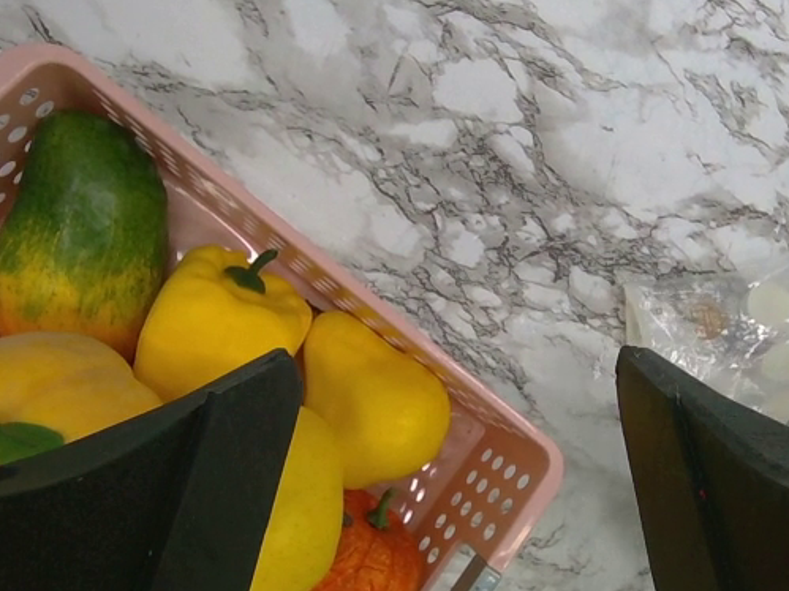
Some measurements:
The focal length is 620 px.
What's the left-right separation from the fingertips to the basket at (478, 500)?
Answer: Right 0.003 m.
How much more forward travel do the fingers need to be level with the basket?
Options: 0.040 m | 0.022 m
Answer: 0.040 m
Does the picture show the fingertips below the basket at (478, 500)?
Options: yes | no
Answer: no
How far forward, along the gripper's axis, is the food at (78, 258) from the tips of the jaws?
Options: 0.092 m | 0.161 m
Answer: 0.092 m
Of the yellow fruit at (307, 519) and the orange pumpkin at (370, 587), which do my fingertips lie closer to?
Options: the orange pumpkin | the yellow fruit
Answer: the yellow fruit
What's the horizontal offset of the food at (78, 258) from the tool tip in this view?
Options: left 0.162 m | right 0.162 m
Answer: left 0.162 m
